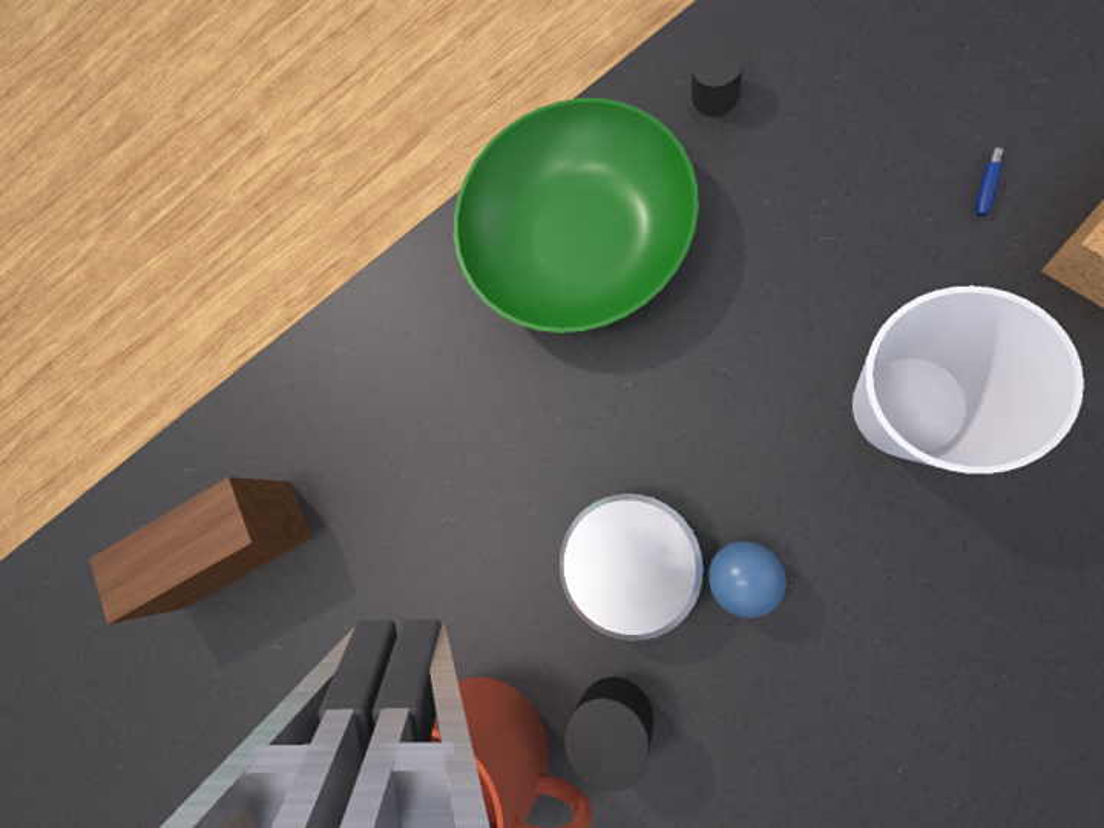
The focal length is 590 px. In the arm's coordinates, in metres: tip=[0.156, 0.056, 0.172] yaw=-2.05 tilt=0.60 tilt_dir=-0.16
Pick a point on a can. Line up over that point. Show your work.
Can: pixel (630, 566)
Where the gripper would land if lowered straight down: (615, 543)
Gap right in the picture ≈ 0.009 m
Gap up in the picture ≈ -0.012 m
Picture right, in the arm's axes = (cos(yaw), sin(yaw)) = (cos(-2.05), sin(-2.05)) = (-0.461, -0.887)
Picture up, in the arm's axes = (-sin(yaw), cos(yaw)) = (0.887, -0.461)
Move = gap right × picture right + gap up × picture up = 0.009 × (-0.461, -0.887) + (-0.012) × (0.887, -0.461) = (-0.015, -0.002) m
Target = tip + move = (0.156, 0.056) + (-0.015, -0.002) = (0.141, 0.054) m
Length of the move = √((-0.015)² + (-0.002)²) = 0.015 m
Lined up before the move (within 0.02 m)? 0.015 < 0.02, so yes
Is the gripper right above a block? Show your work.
Block: pixel (198, 548)
Where the gripper would land if lowered straight down: (615, 543)
Gap right in the picture ≈ -0.267 m
Gap up in the picture ≈ 0.002 m
Picture right, in the arm's axes = (cos(yaw), sin(yaw)) = (cos(-2.05), sin(-2.05)) = (-0.461, -0.887)
Picture up, in the arm's axes = (-sin(yaw), cos(yaw)) = (0.887, -0.461)
Move = gap right × picture right + gap up × picture up = -0.267 × (-0.461, -0.887) + 0.002 × (0.887, -0.461) = (0.125, 0.236) m
Target = tip + move = (0.156, 0.056) + (0.125, 0.236) = (0.281, 0.292) m
Length of the move = √(0.125² + 0.236²) = 0.267 m
Lined up (within 0.02 m)? 0.267 ≥ 0.02, so no
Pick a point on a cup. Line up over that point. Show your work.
Cup: pixel (969, 382)
Where the gripper would land if lowered straight down: (615, 543)
Gap right in the picture ≈ 0.207 m
Gap up in the picture ≈ 0.088 m
Picture right, in the arm's axes = (cos(yaw), sin(yaw)) = (cos(-2.05), sin(-2.05)) = (-0.461, -0.887)
Picture up, in the arm's axes = (-sin(yaw), cos(yaw)) = (0.887, -0.461)
Move = gap right × picture right + gap up × picture up = 0.207 × (-0.461, -0.887) + 0.088 × (0.887, -0.461) = (-0.017, -0.224) m
Target = tip + move = (0.156, 0.056) + (-0.017, -0.224) = (0.139, -0.168) m
Length of the move = √((-0.017)² + (-0.224)²) = 0.225 m
Lined up before the move (within 0.02 m)? 0.225 ≥ 0.02, so no
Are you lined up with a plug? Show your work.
Plug: pixel (989, 183)
Where the gripper would land if lowered straight down: (615, 543)
Gap right in the picture ≈ 0.234 m
Gap up in the picture ≈ 0.212 m
Picture right, in the arm's axes = (cos(yaw), sin(yaw)) = (cos(-2.05), sin(-2.05)) = (-0.461, -0.887)
Picture up, in the arm's axes = (-sin(yaw), cos(yaw)) = (0.887, -0.461)
Move = gap right × picture right + gap up × picture up = 0.234 × (-0.461, -0.887) + 0.212 × (0.887, -0.461) = (0.080, -0.305) m
Target = tip + move = (0.156, 0.056) + (0.080, -0.305) = (0.236, -0.249) m
Length of the move = √(0.080² + (-0.305)²) = 0.315 m
Lined up (within 0.02 m)? 0.315 ≥ 0.02, so no
